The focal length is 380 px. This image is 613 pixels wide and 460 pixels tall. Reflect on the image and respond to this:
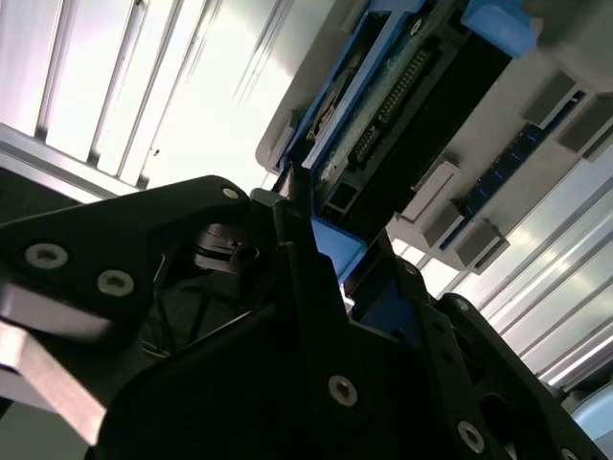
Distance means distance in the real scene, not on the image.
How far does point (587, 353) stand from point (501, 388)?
391 millimetres

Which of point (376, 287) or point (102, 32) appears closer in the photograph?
point (376, 287)

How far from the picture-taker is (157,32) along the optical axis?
0.821 ft

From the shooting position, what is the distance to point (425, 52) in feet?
0.345

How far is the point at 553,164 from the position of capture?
28.2 centimetres

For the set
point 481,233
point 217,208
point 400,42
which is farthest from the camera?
point 481,233

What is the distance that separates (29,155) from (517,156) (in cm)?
36.3

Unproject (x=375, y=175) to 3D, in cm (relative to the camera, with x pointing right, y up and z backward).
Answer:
(2.2, 1.6, -11.8)

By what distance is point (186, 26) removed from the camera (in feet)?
0.814

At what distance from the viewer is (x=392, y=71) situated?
0.117 meters

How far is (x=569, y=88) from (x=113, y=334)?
28.2cm

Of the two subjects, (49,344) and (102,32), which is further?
(102,32)

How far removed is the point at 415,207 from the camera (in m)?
0.291

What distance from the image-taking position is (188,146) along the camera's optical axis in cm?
28.9

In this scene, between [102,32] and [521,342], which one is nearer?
[102,32]

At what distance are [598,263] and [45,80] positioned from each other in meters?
0.469

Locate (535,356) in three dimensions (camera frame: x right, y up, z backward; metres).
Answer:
(0.241, -0.134, -0.391)

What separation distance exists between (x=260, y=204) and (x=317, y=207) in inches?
0.81

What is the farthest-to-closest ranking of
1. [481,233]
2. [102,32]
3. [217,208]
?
1. [481,233]
2. [102,32]
3. [217,208]

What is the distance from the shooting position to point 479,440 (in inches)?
2.63

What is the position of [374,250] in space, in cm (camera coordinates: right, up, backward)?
(2.5, -0.8, -13.6)

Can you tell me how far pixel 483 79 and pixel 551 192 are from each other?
0.247m

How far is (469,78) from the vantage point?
10.3cm
